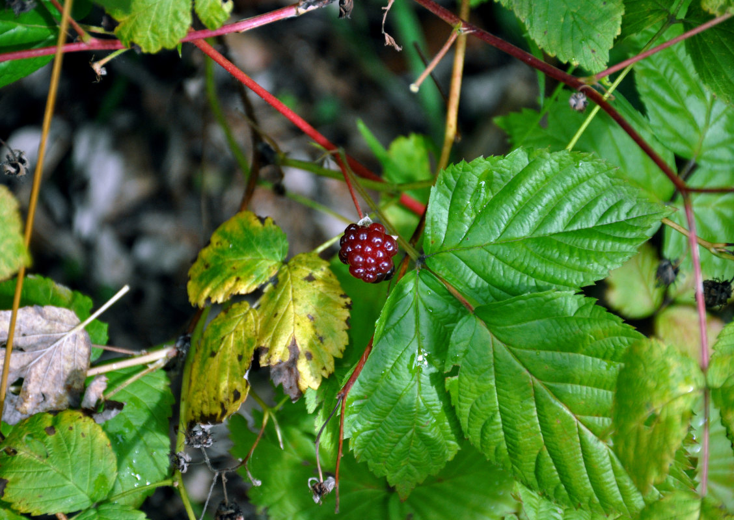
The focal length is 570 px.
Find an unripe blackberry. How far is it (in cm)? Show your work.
Location: (368, 251)
Opposite edges: (349, 224), (387, 279)
Apparent size = sqrt((387 - 349)^2 + (279 - 224)^2) = 67 px
Actual size ≈ 1.6 cm
Depth = focal length * actual size / apparent size = 570 * 1.6 / 67 = 13.6 cm
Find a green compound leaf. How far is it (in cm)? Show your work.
Location: (533, 223)
Opposite edges: (425, 234), (668, 210)
Apparent size = sqrt((668 - 425)^2 + (234 - 210)^2) = 244 px
Actual size ≈ 5.9 cm
Depth = focal length * actual size / apparent size = 570 * 5.9 / 244 = 13.8 cm
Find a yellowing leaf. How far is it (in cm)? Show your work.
Location: (303, 324)
Opposite edges: (294, 400), (310, 253)
Apparent size = sqrt((310 - 294)^2 + (400 - 253)^2) = 148 px
Actual size ≈ 3.7 cm
Depth = focal length * actual size / apparent size = 570 * 3.7 / 148 = 14.2 cm
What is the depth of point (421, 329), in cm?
14.0
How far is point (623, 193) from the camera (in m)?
0.14
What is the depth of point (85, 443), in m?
0.15
